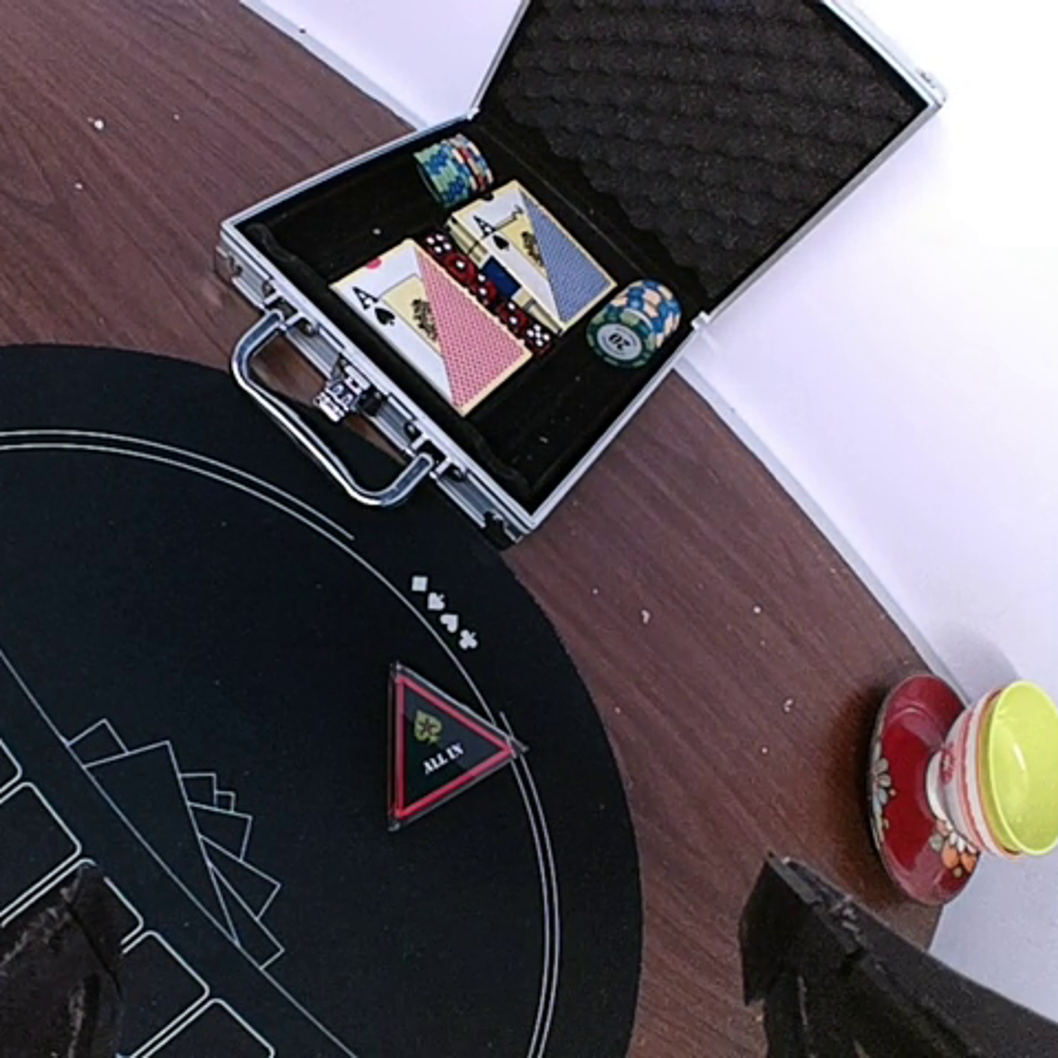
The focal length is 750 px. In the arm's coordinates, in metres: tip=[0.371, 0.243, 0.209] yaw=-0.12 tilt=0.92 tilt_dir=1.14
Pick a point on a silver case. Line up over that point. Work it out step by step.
Silver case: pixel (433, 457)
Where the gripper would land: (245, 878)
Offset right in the picture: about 0.066 m
Offset up in the picture: about 0.177 m
Picture right, in the arm's axes = (cos(yaw), sin(yaw)) = (cos(-0.12), sin(-0.12)) = (0.993, -0.120)
Picture up, in the arm's axes = (-sin(yaw), cos(yaw)) = (0.120, 0.993)
Move = offset right * picture right + offset up * picture up = 0.066 * (0.993, -0.120) + 0.177 * (0.120, 0.993) = (0.087, 0.168) m
Goal = tip + move = (0.371, 0.243) + (0.087, 0.168) = (0.458, 0.411) m
Distance to move = sqrt(0.087^2 + 0.168^2) = 0.189 m
Lined up to begin with (within 0.02 m)? 0.189 >= 0.02, so no
